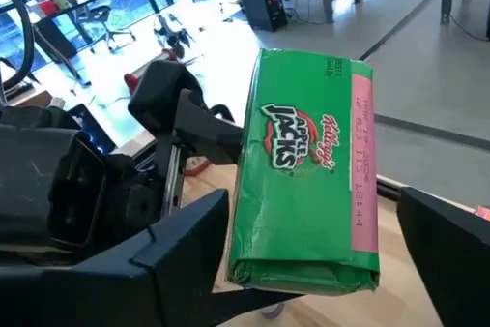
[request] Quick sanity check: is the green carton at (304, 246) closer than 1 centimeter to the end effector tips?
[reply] no
